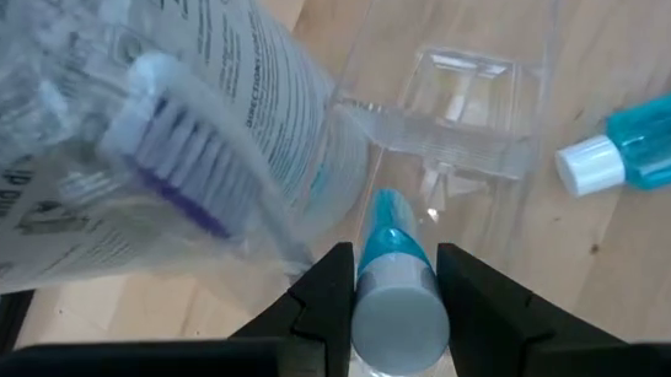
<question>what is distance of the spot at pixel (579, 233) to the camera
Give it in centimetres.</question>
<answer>17.6 centimetres</answer>
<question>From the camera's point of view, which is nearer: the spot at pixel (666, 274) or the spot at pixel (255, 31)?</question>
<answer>the spot at pixel (255, 31)</answer>
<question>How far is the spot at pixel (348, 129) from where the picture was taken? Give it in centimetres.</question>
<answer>18.4 centimetres</answer>
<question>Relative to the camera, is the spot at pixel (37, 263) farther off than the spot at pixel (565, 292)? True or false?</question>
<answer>false</answer>
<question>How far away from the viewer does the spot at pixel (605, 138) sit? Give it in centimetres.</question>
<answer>16.2 centimetres</answer>
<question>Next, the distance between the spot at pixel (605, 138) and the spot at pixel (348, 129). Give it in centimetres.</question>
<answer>11.1 centimetres</answer>
